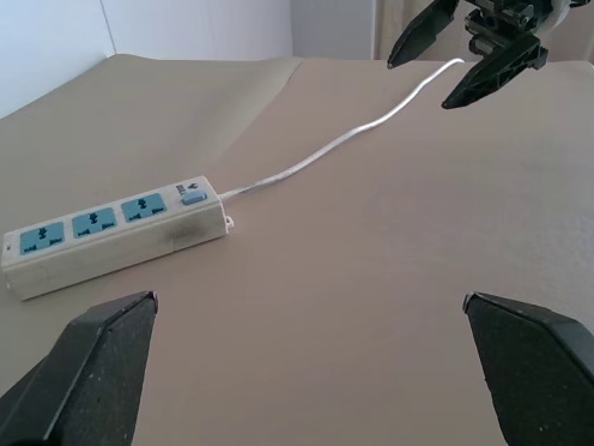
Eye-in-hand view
Which way, left or right, would the blue switch travel in the picture if someone kicked it straight away from the power strip?
Options: right | left
=> right
To drag the blue switch toward the middle of the image, which side of it do you hold, left or right?
Options: right | left
=> right
Which direction, left or right, would you tug the power strip to get it nearer the middle of the image?
Options: left | right
=> right
